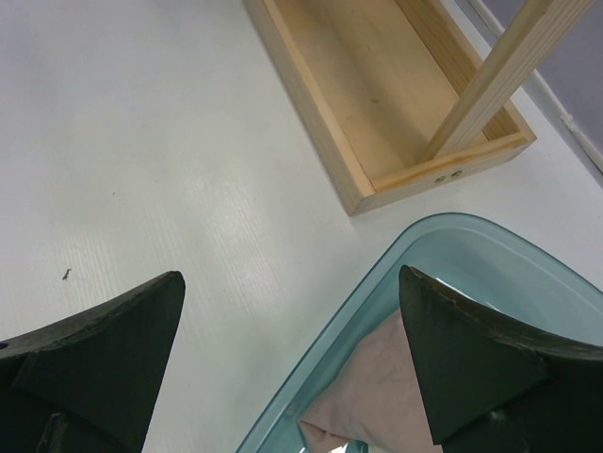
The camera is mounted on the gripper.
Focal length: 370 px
In this image, the bench at x=141, y=142 is behind the spot at x=288, y=437 by roughly 0.091 m.
distance from the spot at x=118, y=25 to the spot at x=288, y=437 is roughly 0.523 m
As the crow flies, the spot at x=298, y=240 to the teal basin at x=377, y=275 is 0.103 m.
From the lens, the teal basin at x=377, y=275 is about 0.337 m away.
The actual distance between the bench at x=141, y=142 and the spot at x=201, y=89 is close to 0.101 m.
